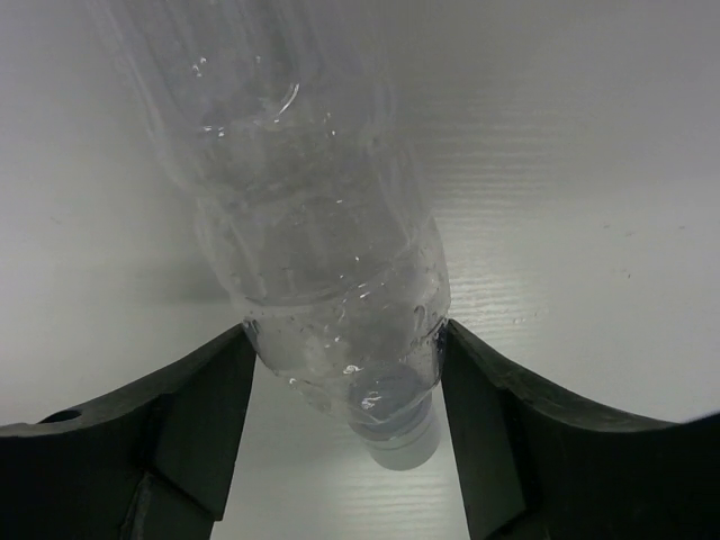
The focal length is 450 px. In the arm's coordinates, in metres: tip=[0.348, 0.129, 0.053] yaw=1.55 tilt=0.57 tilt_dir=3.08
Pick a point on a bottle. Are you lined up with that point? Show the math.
Bottle: pixel (266, 96)
Where the gripper would land: (346, 330)
Error right in the image ≈ -0.025 m
Error up in the image ≈ 0.075 m
Image right, in the arm's axes = (cos(yaw), sin(yaw)) = (cos(1.55), sin(1.55)) = (0.021, 1.000)
Image up, in the arm's axes = (-sin(yaw), cos(yaw)) = (-1.000, 0.021)
Move = error right × image right + error up × image up = -0.025 × (0.021, 1.000) + 0.075 × (-1.000, 0.021) = (-0.076, -0.023) m
Goal = tip + move = (0.348, 0.129) + (-0.076, -0.023) = (0.272, 0.106) m
Length of the move = √((-0.076)² + (-0.023)²) = 0.079 m
Lined up (within 0.02 m)? 0.079 ≥ 0.02, so no
